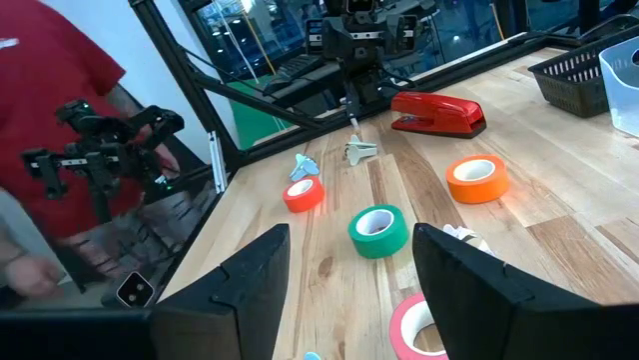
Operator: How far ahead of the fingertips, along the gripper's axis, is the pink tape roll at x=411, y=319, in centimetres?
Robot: about 9.2 centimetres
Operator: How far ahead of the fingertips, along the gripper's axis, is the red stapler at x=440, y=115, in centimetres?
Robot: about 40.6 centimetres
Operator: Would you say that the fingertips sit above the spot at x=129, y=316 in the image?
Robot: yes
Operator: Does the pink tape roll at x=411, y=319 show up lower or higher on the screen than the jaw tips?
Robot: lower
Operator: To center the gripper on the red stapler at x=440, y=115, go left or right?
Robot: right
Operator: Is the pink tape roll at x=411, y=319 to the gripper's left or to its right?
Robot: right
